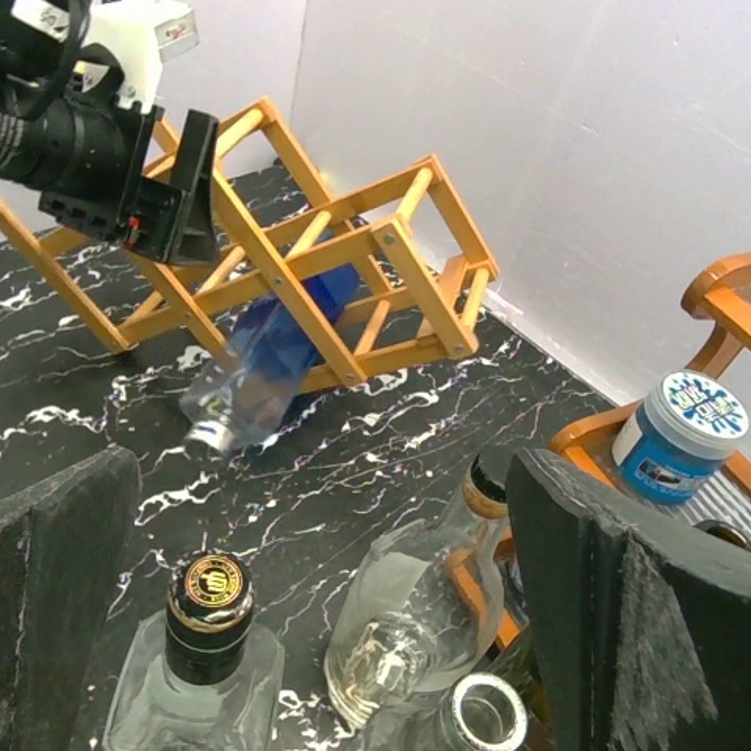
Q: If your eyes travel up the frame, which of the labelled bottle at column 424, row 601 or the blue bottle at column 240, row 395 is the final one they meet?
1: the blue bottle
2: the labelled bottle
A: 1: the blue bottle
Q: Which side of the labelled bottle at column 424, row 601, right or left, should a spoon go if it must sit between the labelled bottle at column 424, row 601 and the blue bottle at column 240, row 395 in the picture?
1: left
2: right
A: 1: left
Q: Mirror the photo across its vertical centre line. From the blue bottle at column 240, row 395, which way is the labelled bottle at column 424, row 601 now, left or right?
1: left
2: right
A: 1: left
